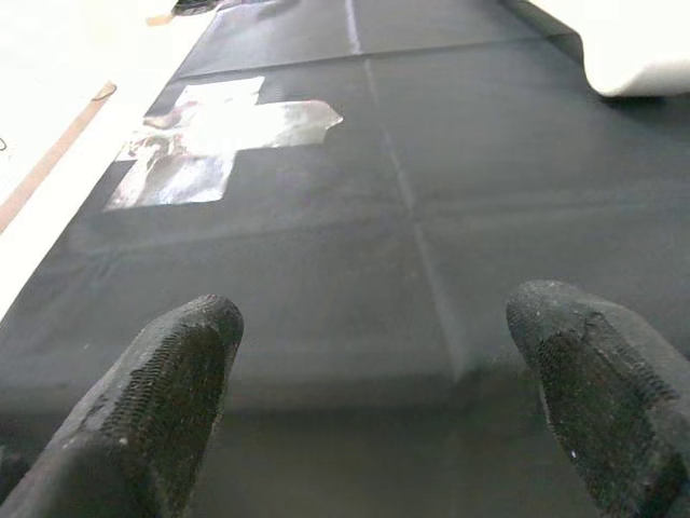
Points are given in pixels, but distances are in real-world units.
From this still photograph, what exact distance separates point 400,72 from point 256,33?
0.730ft

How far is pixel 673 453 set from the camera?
55mm

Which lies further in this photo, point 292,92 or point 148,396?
point 292,92

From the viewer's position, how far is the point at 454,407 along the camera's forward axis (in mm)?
178

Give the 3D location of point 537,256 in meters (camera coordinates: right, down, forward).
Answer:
(0.089, -0.001, 0.206)

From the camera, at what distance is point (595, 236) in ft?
0.69

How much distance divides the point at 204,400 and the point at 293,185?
204mm

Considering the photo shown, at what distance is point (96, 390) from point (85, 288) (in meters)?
0.19

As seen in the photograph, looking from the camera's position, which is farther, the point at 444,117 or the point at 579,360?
the point at 444,117

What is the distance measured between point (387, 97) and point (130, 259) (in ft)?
0.73

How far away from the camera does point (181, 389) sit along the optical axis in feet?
0.23

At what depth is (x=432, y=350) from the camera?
0.18 m

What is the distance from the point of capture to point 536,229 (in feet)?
0.72

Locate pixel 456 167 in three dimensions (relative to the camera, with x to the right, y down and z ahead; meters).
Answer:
(0.064, -0.054, 0.263)

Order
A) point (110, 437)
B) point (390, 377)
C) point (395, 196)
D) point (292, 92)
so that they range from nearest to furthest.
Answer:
1. point (110, 437)
2. point (390, 377)
3. point (395, 196)
4. point (292, 92)

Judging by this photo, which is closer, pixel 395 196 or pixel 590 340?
pixel 590 340

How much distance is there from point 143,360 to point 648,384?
0.245 feet

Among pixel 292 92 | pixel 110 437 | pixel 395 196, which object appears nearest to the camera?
pixel 110 437

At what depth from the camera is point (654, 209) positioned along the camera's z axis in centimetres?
22.1

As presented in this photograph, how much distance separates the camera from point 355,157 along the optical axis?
284 millimetres

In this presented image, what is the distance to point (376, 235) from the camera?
228 mm

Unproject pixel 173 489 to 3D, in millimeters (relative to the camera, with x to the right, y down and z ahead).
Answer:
(-26, 34, 65)

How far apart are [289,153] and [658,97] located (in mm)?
249
